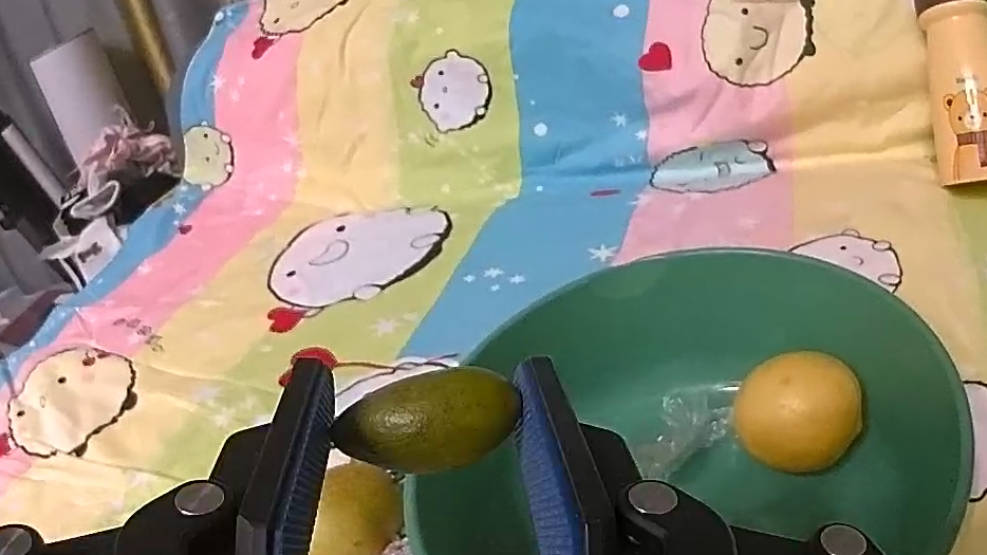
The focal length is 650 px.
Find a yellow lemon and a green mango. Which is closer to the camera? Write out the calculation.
Yellow lemon: pixel (796, 411), depth ≈ 22.1 cm
Green mango: pixel (429, 420), depth ≈ 10.8 cm
Depths: 10.8 < 22.1
Closer to the camera: green mango
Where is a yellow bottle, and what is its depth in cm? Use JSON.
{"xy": [967, 88], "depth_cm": 31.1}
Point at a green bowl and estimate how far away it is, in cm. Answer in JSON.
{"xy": [650, 299], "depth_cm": 29.0}
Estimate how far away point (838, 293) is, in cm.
23.2
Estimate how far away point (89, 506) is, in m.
0.363
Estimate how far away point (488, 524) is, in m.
0.242
